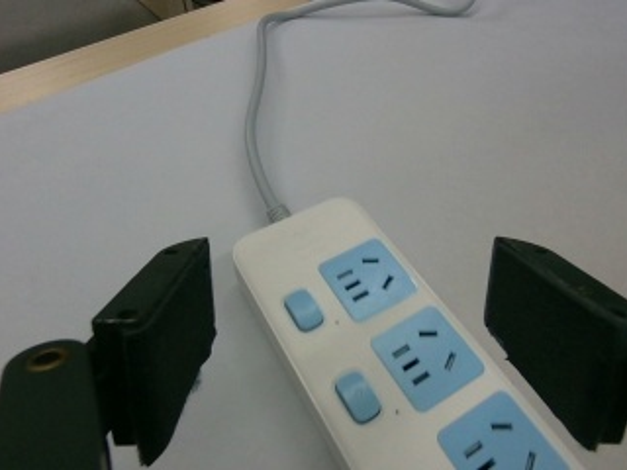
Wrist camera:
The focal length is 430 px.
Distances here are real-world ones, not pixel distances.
- the spot at pixel (463,333) distance from the spot at pixel (145,151): 23.4 centimetres
- closest between the spot at pixel (259,28) and the spot at pixel (463,333): the spot at pixel (463,333)
- deeper of the spot at pixel (620,167) and the spot at pixel (565,102): the spot at pixel (565,102)
- the spot at pixel (145,151) depth estimate: 29.2 centimetres
- viewer distance to the spot at pixel (216,375): 19.4 centimetres
- the spot at pixel (502,188) z-depth: 26.7 centimetres
